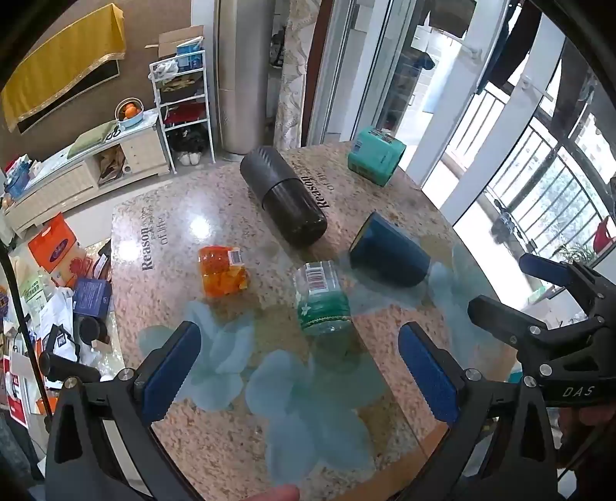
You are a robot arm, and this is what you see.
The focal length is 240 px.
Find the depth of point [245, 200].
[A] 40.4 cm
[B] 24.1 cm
[A]
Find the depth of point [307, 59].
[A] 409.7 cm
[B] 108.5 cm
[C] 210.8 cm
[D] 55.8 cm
[B]
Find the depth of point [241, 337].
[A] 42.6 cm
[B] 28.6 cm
[B]
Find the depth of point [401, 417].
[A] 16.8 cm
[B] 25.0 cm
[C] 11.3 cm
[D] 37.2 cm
[B]
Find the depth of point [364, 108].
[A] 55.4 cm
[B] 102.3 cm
[B]
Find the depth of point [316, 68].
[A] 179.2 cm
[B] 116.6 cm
[B]
